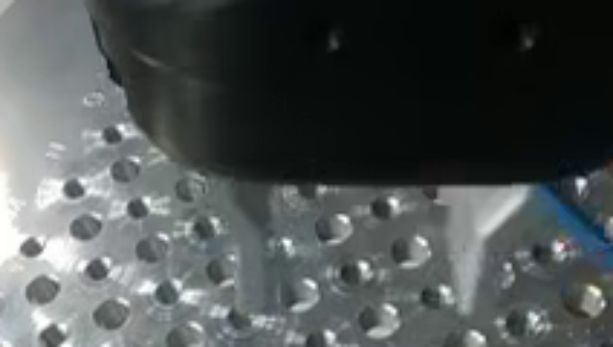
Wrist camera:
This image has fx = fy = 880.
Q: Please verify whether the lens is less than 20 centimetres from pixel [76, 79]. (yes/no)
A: no
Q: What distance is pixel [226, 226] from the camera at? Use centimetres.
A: 21.9 centimetres
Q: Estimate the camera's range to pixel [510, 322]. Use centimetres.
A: 19.3 centimetres
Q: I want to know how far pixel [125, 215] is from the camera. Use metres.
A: 0.226 metres
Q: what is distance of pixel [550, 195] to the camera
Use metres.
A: 0.213 metres
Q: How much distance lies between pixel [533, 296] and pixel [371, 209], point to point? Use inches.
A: 1.8 inches
